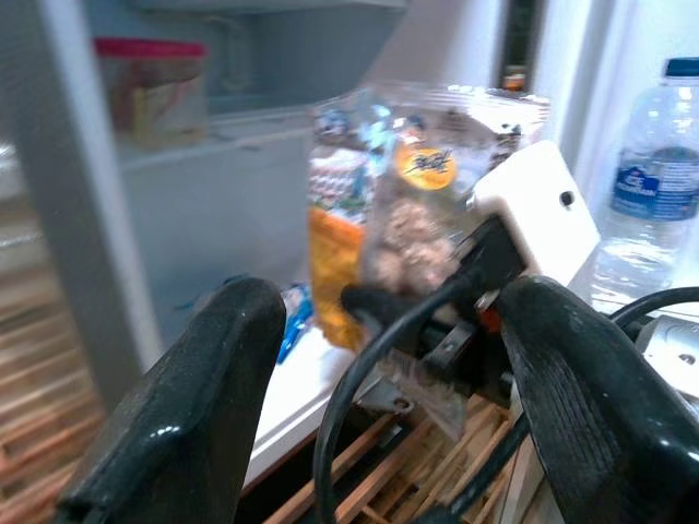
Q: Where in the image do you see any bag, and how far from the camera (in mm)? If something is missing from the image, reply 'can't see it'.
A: (422, 209), 215 mm
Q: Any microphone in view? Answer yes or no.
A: no
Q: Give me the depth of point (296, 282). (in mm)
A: 496
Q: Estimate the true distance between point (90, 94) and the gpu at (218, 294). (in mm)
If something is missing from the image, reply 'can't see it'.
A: can't see it
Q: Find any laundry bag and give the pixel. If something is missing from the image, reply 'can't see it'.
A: can't see it
